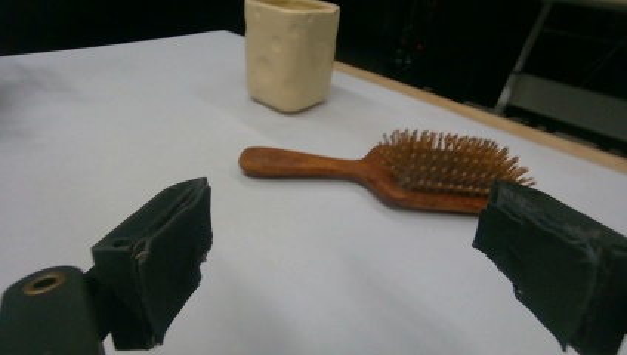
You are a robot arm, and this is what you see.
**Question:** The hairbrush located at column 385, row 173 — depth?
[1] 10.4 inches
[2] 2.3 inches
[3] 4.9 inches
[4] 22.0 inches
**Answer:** 1

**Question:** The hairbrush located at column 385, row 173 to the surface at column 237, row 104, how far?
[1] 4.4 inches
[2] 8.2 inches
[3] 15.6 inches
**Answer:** 2

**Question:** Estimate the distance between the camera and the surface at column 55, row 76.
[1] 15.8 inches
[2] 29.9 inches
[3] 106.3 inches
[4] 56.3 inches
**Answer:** 1

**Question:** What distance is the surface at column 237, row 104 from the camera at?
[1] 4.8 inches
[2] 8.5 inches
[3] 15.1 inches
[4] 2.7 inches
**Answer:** 3

